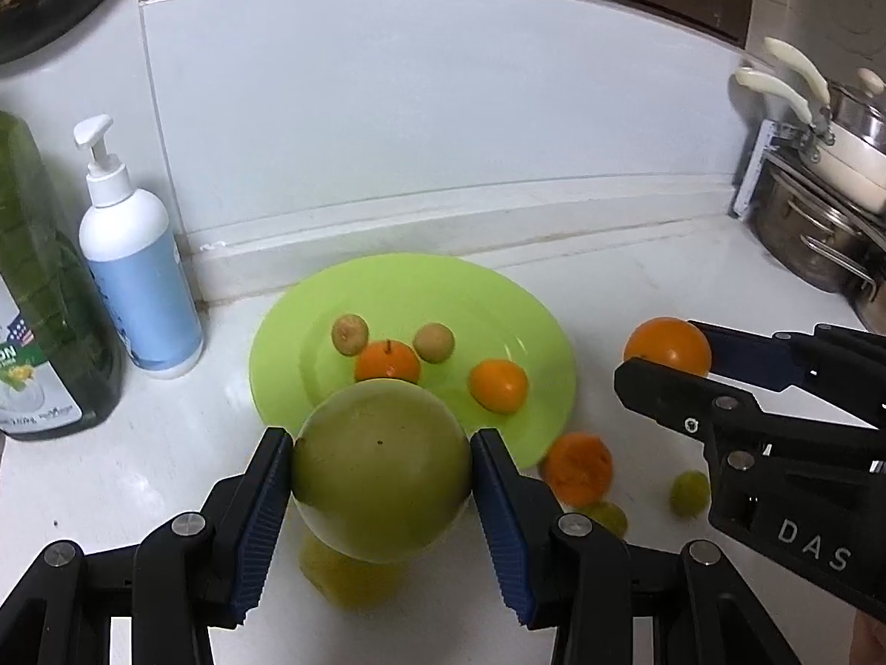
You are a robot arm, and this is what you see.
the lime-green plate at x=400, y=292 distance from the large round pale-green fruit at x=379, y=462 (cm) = 27
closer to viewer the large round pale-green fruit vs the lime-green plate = large round pale-green fruit
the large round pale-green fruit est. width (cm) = 4
